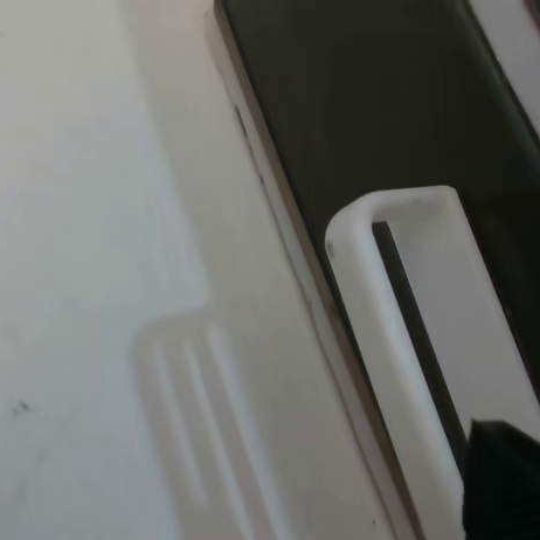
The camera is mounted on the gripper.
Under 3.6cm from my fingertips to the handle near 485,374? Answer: No.
